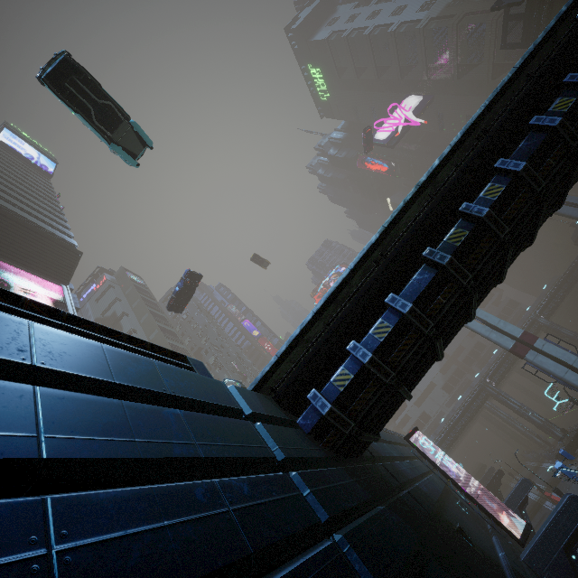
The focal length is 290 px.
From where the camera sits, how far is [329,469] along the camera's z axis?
209 inches

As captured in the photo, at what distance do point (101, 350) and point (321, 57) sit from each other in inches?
3512

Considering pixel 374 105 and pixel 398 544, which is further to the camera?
pixel 374 105

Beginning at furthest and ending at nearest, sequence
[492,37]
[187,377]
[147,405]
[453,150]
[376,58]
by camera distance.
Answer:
[376,58]
[492,37]
[453,150]
[187,377]
[147,405]

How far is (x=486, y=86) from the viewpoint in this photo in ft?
167

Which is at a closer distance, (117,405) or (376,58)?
(117,405)

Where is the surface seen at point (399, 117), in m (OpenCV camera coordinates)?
(23.11, -35.75, 60.38)

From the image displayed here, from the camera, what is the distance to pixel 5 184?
111 ft

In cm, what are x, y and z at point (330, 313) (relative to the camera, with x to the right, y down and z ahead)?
(101, 60, 698)

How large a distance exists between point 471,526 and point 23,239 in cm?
3926

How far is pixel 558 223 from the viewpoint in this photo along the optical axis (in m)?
63.3

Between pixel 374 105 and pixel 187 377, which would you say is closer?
pixel 187 377

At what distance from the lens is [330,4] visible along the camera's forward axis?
231ft

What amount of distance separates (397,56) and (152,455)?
7651cm

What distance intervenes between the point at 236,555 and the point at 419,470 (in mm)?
14366

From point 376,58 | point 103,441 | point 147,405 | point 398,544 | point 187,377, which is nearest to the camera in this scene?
point 103,441

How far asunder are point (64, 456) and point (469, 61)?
233ft

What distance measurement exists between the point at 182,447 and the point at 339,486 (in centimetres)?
332

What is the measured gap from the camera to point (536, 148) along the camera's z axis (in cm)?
645

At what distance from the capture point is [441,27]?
160 feet

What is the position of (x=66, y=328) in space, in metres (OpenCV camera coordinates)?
(-3.18, 0.56, 4.13)

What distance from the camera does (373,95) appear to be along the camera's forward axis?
227ft

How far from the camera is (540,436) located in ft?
167
